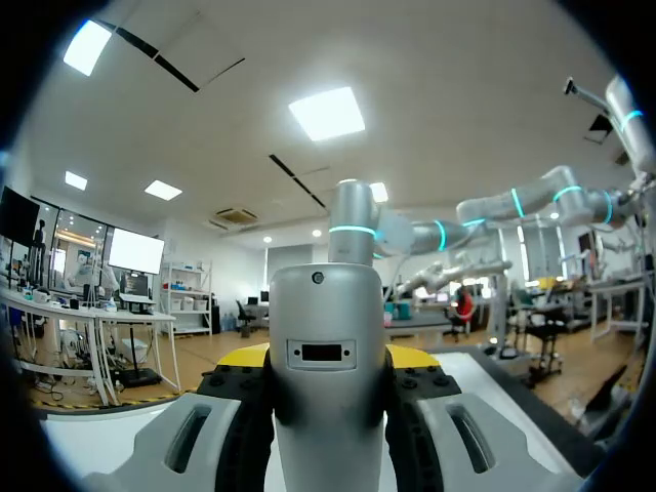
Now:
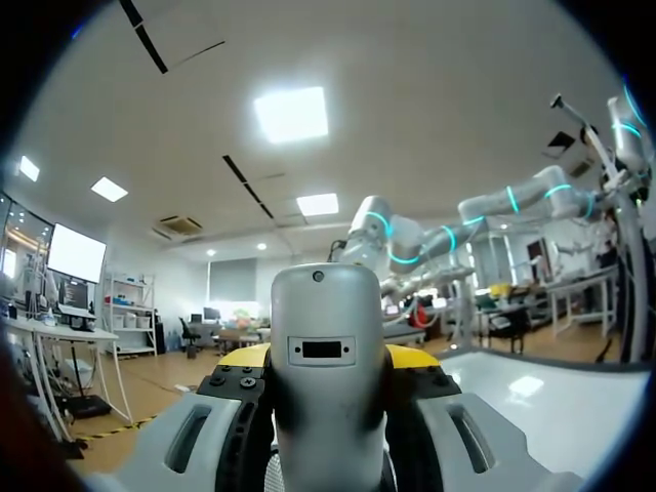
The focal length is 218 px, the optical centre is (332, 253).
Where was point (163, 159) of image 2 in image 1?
[212, 161]
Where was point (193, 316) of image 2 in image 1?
[249, 299]
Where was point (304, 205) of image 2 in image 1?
hidden
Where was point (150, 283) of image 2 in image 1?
[207, 269]
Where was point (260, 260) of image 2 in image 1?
[316, 246]
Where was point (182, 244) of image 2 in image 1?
[239, 233]
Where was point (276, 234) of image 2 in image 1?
[329, 222]
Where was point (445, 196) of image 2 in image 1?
[492, 183]
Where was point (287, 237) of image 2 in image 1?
hidden
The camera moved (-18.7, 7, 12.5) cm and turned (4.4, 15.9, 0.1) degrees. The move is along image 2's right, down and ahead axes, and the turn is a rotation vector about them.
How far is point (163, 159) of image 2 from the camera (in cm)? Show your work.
Match in image 1: (212, 161)
Lens distortion: too large to triangulate
Depth ≈ 180.1 cm
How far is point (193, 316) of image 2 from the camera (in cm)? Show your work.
Match in image 1: (249, 299)
Lens distortion: too large to triangulate
Depth ≈ 475.7 cm
